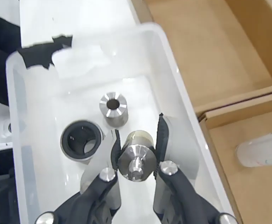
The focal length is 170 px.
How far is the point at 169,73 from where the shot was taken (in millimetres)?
214

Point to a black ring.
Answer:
(81, 140)

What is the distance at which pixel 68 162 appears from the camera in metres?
0.259

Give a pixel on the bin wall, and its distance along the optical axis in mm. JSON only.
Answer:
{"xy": [177, 84], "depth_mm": 196}

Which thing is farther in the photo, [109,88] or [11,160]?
[11,160]

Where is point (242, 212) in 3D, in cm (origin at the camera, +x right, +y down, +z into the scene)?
(15.7, 14.9, 22.4)

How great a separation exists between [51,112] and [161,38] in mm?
207

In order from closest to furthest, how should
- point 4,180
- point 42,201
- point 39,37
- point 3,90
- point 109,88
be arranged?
point 42,201 < point 109,88 < point 39,37 < point 3,90 < point 4,180

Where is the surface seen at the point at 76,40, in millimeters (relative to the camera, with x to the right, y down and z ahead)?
(-73, -87, 219)

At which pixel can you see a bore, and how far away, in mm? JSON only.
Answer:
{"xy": [113, 109], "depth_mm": 245}

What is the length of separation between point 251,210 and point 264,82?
0.225 m

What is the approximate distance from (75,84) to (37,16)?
0.204 m

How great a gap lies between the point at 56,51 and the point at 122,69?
0.331 feet

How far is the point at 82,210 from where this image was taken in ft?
0.218

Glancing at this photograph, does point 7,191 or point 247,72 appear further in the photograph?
point 7,191

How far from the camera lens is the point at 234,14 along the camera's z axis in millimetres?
360

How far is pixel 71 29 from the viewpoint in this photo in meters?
0.358

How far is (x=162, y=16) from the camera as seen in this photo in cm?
36.2

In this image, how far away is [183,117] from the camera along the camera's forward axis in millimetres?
197

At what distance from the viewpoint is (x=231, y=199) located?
0.591 feet
